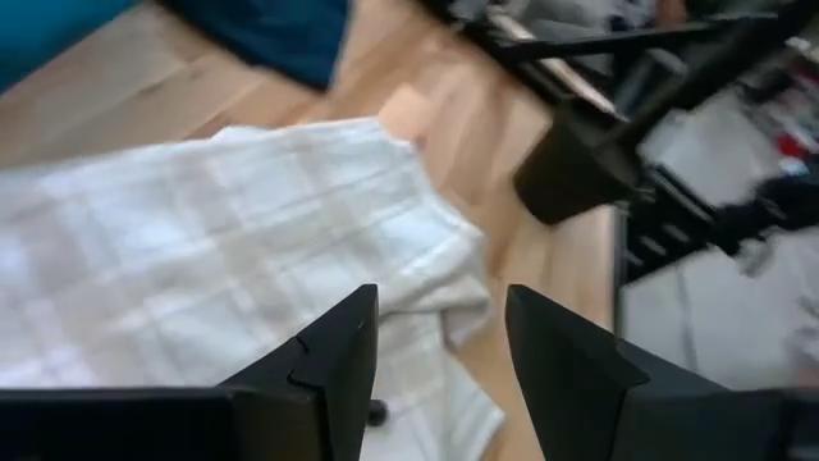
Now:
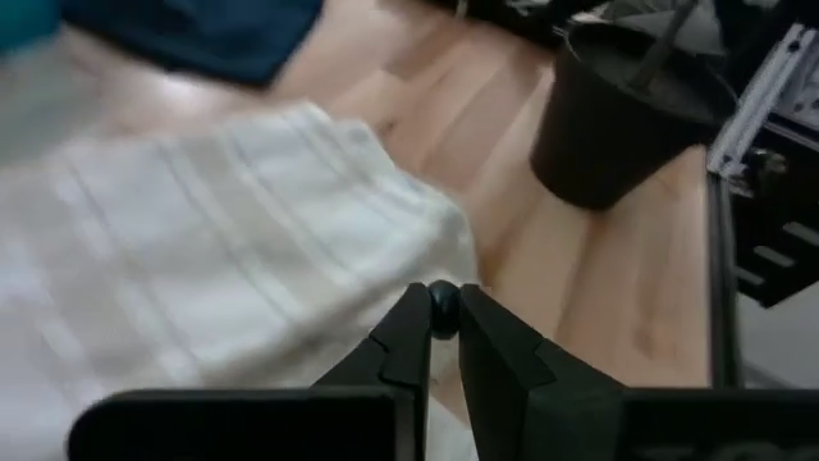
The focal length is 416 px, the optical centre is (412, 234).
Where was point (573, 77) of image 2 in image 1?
[565, 139]
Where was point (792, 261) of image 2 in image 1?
[642, 260]
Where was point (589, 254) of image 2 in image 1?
[549, 256]
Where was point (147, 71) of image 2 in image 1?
[227, 59]
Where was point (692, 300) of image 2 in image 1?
[602, 291]
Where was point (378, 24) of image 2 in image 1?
[392, 28]
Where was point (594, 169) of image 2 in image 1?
[562, 200]
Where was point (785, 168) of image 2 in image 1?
[652, 198]
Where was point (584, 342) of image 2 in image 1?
hidden
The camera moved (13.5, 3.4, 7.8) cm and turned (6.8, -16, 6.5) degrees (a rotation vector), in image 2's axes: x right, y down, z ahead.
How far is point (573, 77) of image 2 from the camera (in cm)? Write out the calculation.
In image 1: (565, 139)
Lens distortion: small
Corrected for the turn = (565, 139) rotated by (-6.8, 16, -6.5) degrees = (699, 154)
Disparity in x = 699 − 573 = 126 px
Pixels from centre = 699 − 412 = 287 px
Depth = (focal length × move right − pixels from centre × move ahead) ÷ disparity = (416 × 13.5 − 287 × 7.8) ÷ 126 = (5616 − 2238.6) ÷ 126 = 3377.4 ÷ 126 = 26.8 cm
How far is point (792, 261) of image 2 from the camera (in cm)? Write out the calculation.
In image 1: (642, 260)
Lens distortion: small
Corrected for the turn = (642, 260) rotated by (-6.8, 16, -6.5) degrees = (837, 282)
Disparity in x = 837 − 792 = 45 px
Pixels from centre = 837 − 412 = 425 px
Depth = (focal length × move right − pixels from centre × move ahead) ÷ disparity = (416 × 13.5 − 425 × 7.8) ÷ 45 = (5616 − 3315) ÷ 45 = 2301 ÷ 45 = 51.1 cm
